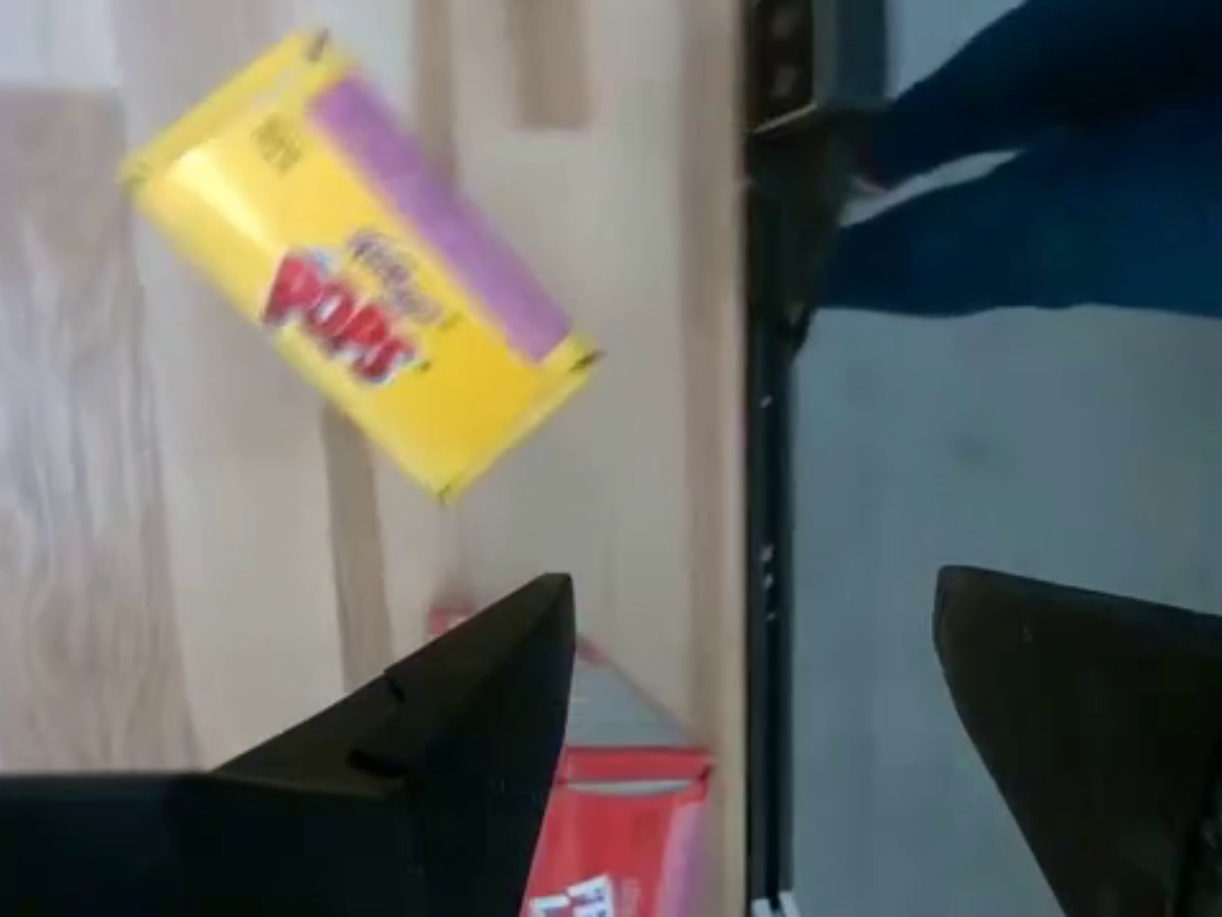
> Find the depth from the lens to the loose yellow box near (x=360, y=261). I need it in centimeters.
Around 13.2cm.
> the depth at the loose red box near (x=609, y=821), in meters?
Around 0.167m.
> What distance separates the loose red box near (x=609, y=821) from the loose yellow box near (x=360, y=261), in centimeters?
Around 11.7cm.
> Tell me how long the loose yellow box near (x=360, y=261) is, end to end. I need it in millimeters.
Around 72mm.
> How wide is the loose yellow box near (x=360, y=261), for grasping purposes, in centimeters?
Around 3.8cm.
